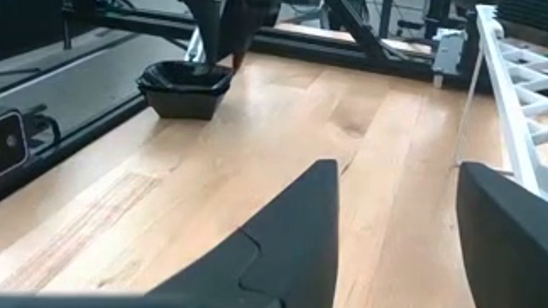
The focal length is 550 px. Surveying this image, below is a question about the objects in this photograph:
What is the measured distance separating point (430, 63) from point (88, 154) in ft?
1.506

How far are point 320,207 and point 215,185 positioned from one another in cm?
38.9

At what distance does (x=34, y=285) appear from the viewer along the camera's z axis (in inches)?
14.09

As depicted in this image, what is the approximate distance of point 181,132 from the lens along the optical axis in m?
0.558

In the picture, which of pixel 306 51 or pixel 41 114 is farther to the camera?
pixel 306 51

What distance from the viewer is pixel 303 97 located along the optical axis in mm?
661

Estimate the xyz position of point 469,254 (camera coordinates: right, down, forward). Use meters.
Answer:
(0.035, 0.018, 0.095)

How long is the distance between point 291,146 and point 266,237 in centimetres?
46.7

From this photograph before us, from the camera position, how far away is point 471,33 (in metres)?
0.697

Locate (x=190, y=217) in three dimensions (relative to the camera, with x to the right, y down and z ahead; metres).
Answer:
(-0.061, 0.047, 0.427)

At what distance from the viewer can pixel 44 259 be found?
37.9 cm

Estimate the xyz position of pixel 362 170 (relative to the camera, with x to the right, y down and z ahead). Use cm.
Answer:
(8.3, 1.5, 50.5)

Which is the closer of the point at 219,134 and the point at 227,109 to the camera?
the point at 219,134

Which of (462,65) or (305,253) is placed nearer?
(305,253)

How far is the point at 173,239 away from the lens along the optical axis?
0.401 m

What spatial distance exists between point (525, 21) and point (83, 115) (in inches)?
16.55

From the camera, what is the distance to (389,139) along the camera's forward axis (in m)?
0.568

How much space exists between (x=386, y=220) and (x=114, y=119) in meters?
0.296

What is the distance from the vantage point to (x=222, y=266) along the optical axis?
6.7 cm

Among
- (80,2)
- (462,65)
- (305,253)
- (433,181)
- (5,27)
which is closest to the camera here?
(305,253)

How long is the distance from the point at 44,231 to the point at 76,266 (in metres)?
0.050

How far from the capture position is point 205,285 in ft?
0.209

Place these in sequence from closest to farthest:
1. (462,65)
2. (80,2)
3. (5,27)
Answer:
(462,65)
(80,2)
(5,27)
